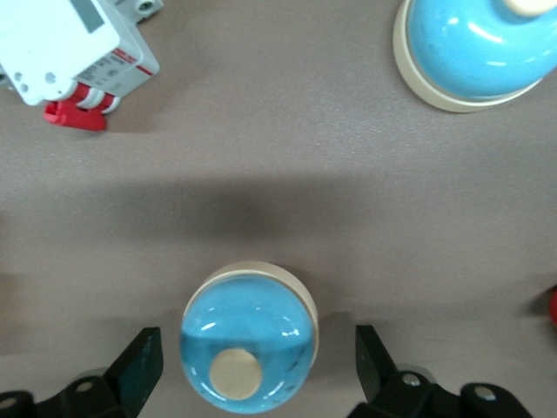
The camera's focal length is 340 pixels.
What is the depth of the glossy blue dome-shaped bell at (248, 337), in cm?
14.1
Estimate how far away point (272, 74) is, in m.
0.15
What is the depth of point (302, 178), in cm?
15.4
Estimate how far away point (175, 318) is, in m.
0.17
